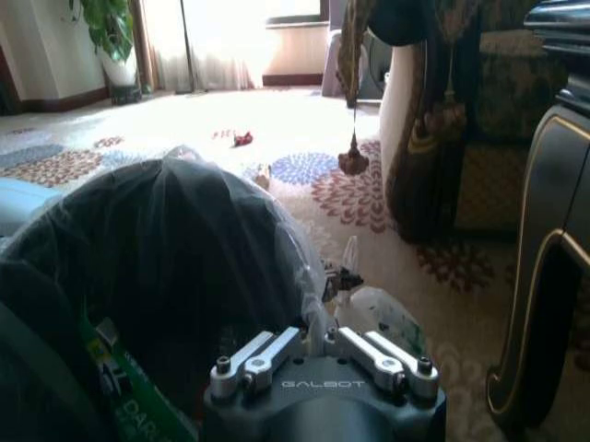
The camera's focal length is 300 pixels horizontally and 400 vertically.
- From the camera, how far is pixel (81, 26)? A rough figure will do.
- 121 in.
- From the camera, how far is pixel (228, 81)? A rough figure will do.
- 135 in.
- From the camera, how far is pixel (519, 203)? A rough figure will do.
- 34 in.
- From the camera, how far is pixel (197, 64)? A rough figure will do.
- 136 in.
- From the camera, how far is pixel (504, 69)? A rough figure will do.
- 29 in.
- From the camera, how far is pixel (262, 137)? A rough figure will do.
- 76 in.
